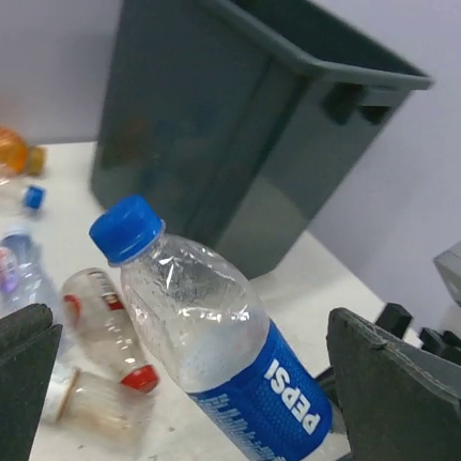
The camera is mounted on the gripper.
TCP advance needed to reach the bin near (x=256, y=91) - 0.304 m
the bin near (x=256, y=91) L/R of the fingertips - right
